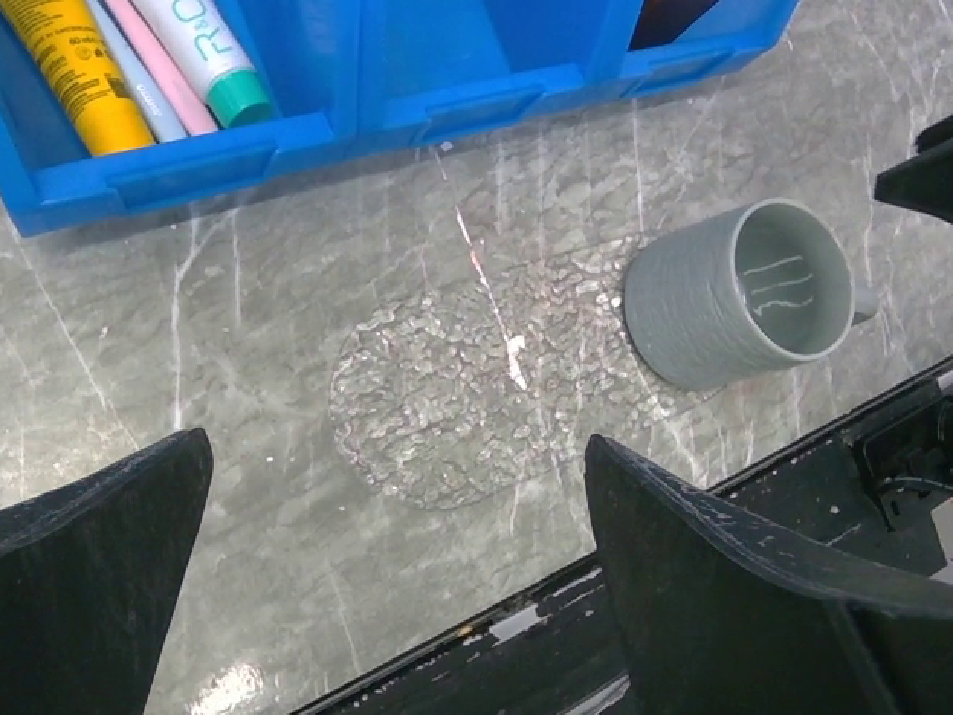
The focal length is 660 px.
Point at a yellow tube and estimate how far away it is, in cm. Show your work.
Location: (60, 37)
Edge pixels: (50, 87), (108, 50)
Size in the image = √((108 − 50)² + (87 − 50)²) = 69 px
Physical size ≈ 3.1 cm
Depth = focal length × physical size ÷ size in the image = 660 × 3.1 ÷ 69 = 29.7 cm
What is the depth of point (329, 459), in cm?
34.0
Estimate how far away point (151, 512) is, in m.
0.12
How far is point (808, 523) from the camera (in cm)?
44.6
